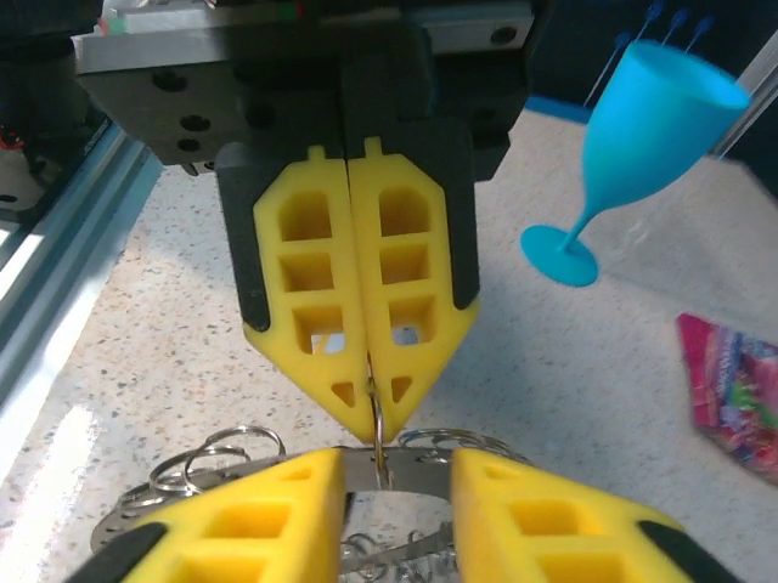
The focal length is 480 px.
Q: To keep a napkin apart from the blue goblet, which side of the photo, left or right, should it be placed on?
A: Left.
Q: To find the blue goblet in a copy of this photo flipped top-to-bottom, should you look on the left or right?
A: Right.
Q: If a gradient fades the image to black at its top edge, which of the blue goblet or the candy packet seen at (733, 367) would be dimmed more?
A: The blue goblet.
